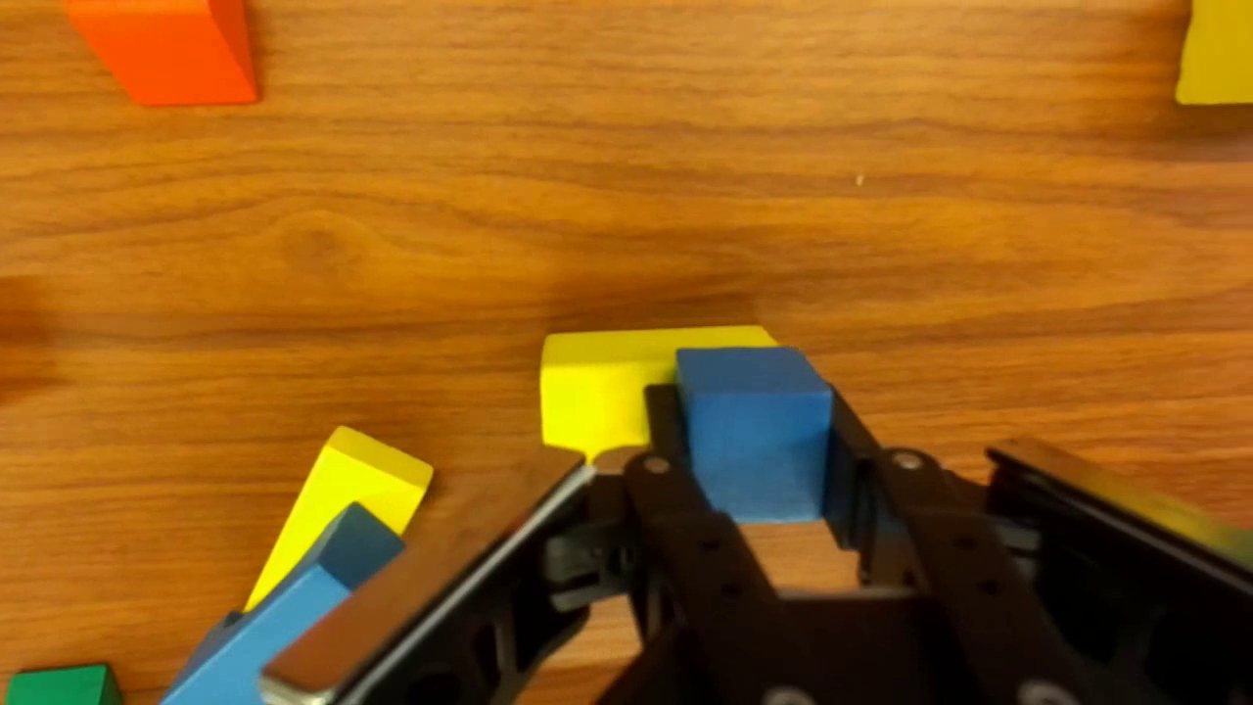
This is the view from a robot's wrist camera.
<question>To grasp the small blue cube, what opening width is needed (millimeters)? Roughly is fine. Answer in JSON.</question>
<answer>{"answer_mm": 29}</answer>
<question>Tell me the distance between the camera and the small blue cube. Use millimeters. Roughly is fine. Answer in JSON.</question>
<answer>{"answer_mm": 143}</answer>
